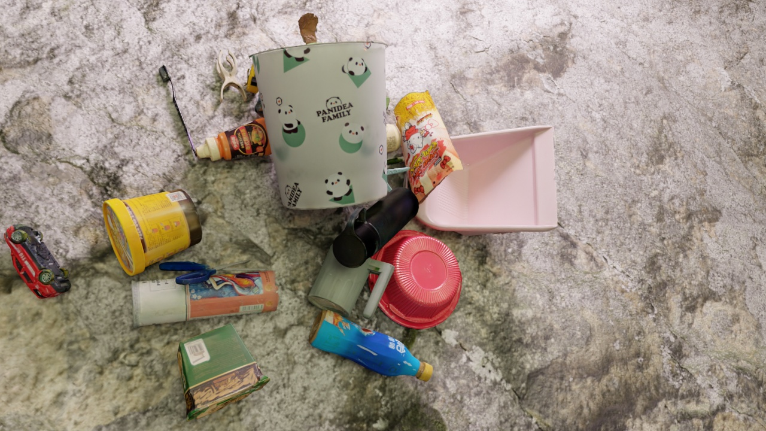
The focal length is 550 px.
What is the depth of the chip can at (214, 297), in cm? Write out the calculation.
Edge pixels: (132, 304), (277, 292)
True size across the line of sight: about 22.8 cm
Size in the image = sqrt((277 - 132)^2 + (304 - 292)^2) = 145 px
Distance from the camera = focal length * true size / size in the image = 550 * 22.8 / 145 = 86.5 cm
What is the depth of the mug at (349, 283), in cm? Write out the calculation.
Edge pixels: (317, 274), (382, 294)
True size across the line of sight: about 11.6 cm
Size in the image = sqrt((382 - 317)^2 + (294 - 274)^2) = 68 px
Distance from the camera = focal length * true size / size in the image = 550 * 11.6 / 68 = 93.8 cm
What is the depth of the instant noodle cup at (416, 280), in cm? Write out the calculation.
Edge pixels: (416, 231), (417, 329)
True size across the line of sight: about 18.3 cm
Size in the image = sqrt((417 - 416)^2 + (329 - 231)^2) = 98 px
Distance from the camera = focal length * true size / size in the image = 550 * 18.3 / 98 = 102.7 cm
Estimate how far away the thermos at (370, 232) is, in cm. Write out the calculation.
Edge pixels: (337, 260), (412, 192)
True size across the line of sight: about 17.6 cm
Size in the image = sqrt((412 - 337)^2 + (260 - 192)^2) = 101 px
Distance from the camera = focal length * true size / size in the image = 550 * 17.6 / 101 = 95.8 cm
